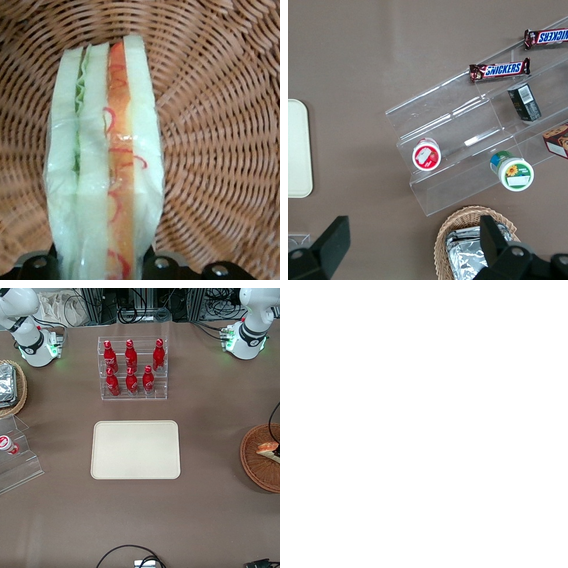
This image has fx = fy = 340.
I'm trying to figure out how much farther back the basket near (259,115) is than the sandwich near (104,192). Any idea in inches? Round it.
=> Around 4 inches.
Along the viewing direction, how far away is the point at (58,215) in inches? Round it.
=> Around 5 inches.
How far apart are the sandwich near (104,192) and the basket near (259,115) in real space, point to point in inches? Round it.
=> Around 5 inches.
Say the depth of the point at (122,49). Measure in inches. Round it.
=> Around 7 inches.
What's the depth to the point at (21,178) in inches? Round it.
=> Around 9 inches.
